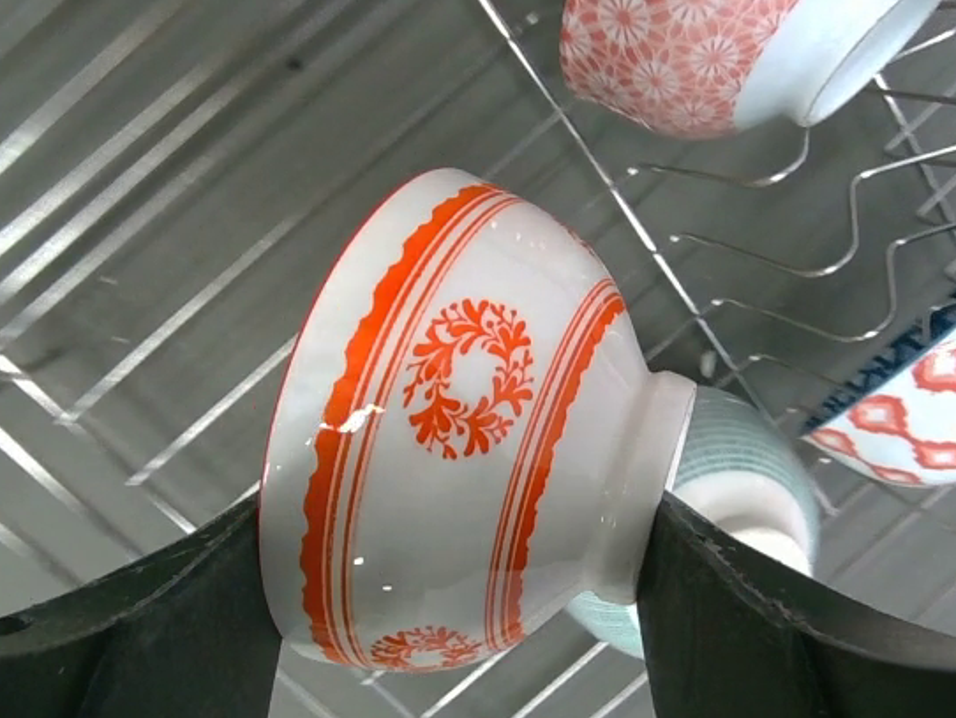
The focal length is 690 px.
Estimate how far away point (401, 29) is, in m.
0.241
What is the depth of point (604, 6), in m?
0.168
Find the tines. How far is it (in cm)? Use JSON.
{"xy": [856, 223], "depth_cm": 29.5}
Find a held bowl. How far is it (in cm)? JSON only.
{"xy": [755, 493], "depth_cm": 23.1}
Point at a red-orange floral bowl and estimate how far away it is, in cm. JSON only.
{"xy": [448, 448], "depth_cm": 11.2}
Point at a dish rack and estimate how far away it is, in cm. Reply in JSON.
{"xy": [131, 325], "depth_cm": 24.7}
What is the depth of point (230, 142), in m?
0.239
